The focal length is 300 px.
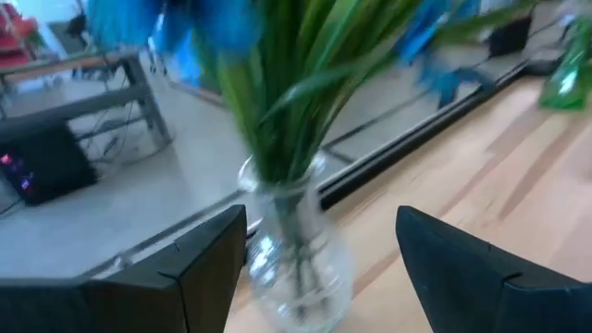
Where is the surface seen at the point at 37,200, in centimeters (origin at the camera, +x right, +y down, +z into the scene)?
(-201.0, 23.8, 228.6)

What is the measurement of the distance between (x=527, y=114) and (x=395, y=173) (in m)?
0.27

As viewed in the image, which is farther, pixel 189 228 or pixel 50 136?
pixel 50 136

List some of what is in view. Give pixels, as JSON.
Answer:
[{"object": "clear glass vase", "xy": [296, 268]}]

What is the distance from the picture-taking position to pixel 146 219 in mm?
1945

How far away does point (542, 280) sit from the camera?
59 millimetres

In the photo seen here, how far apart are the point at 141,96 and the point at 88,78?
56.2cm

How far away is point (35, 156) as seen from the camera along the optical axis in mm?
2199

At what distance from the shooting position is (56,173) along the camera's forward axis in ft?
7.59

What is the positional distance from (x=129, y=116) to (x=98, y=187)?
30.77 inches

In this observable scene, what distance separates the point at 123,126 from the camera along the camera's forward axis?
9.281 feet

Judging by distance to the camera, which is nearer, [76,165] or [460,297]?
[460,297]

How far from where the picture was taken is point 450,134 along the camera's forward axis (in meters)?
0.45

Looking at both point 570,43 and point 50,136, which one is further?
point 50,136

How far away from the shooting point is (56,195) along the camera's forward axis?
7.735ft

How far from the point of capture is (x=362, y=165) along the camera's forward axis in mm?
396

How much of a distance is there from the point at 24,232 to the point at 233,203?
1461 mm

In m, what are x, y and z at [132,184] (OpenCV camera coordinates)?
(-1.315, 0.121, 2.371)
